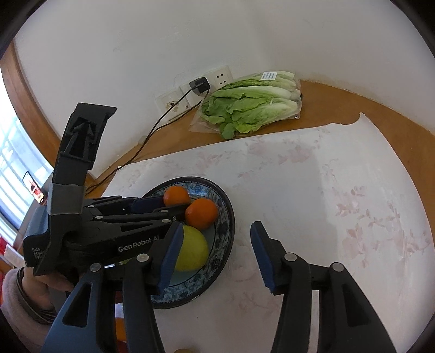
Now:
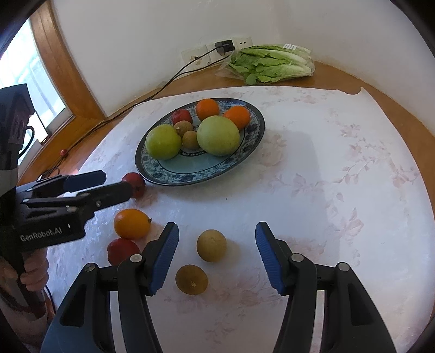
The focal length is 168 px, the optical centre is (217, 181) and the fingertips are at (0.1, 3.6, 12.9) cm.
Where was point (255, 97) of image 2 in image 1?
[234, 161]
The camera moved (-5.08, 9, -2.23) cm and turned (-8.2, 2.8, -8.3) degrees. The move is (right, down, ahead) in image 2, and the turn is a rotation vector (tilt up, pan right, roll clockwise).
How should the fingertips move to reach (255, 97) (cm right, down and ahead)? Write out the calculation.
In image 1: (234, 161)
Lens distortion: too large to triangulate
Depth by eye ~ 27.1 cm
Right of the camera ~ 6.9 cm
Down from the camera ~ -15.2 cm
From the fingertips = (right, down, depth) - fingertips = (6.9, -15.2, 27.1) - (0.1, 3.6, 12.9) = (6.8, -18.8, 14.2) cm
Between the fingers? no
